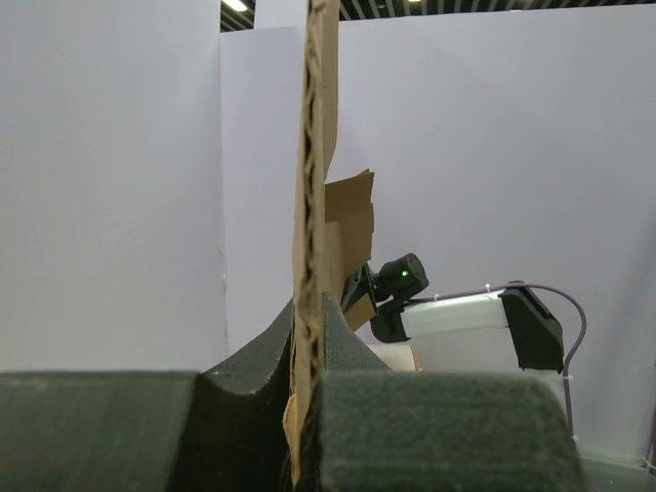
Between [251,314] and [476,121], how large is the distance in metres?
0.733

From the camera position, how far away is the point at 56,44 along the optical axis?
578 mm

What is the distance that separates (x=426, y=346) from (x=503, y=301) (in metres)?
0.393

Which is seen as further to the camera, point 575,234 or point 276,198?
point 276,198

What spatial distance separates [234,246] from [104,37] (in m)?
0.549

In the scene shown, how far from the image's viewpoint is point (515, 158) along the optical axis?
2.720ft

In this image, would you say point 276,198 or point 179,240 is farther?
point 276,198

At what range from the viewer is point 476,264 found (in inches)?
35.43

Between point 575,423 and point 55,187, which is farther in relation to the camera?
point 575,423

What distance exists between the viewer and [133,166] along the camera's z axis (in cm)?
74.1

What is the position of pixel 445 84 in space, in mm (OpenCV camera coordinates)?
(237, -349, 835)

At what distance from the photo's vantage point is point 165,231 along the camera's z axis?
84.3 cm

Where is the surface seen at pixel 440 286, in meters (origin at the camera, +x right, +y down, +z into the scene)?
(0.252, 0.081, 0.933)

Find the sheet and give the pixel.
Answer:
(316, 154)

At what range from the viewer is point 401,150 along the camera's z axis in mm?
889

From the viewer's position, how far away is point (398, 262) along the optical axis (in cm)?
71.4

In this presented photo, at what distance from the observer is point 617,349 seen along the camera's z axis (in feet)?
2.811

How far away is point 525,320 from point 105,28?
2.680 feet
